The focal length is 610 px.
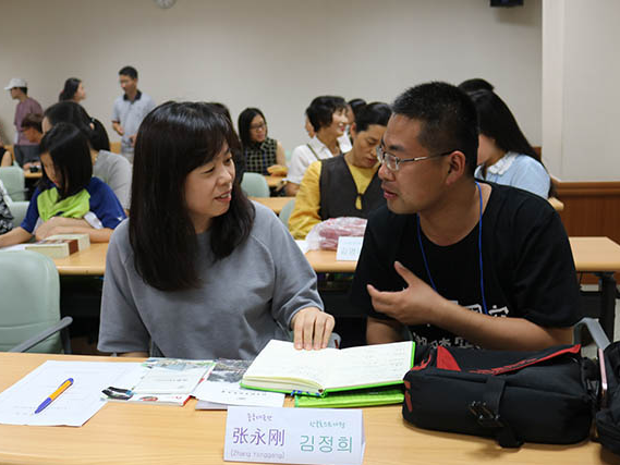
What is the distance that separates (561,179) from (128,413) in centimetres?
375

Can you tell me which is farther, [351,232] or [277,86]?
[277,86]

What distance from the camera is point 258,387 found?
4.47 ft

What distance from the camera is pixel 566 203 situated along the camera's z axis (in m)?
4.31

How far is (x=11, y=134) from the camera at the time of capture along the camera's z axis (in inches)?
360

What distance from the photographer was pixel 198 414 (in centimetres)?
130

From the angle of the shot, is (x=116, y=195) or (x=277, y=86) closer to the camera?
(x=116, y=195)

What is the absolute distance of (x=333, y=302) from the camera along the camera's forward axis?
9.54 ft

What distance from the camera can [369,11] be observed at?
7525 mm

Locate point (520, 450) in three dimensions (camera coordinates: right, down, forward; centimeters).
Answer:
(38, 39, 111)

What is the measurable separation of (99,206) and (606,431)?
276cm

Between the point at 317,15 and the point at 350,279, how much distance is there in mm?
5511

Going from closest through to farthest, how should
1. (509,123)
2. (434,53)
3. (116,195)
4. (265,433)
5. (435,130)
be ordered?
(265,433) < (435,130) < (509,123) < (116,195) < (434,53)

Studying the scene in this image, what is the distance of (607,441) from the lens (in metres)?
1.03

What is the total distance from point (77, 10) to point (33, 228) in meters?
6.27

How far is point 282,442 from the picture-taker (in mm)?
1110

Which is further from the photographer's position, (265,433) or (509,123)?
(509,123)

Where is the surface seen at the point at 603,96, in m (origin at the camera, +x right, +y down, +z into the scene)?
(1.94, -0.90, 4.07)

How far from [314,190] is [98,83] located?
6.42 m

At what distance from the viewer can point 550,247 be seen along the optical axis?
5.07 ft

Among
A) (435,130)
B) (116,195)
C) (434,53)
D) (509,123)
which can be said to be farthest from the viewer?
(434,53)

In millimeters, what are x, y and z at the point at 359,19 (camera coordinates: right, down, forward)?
(606, -2642, 7567)

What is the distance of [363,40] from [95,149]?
4.64 metres
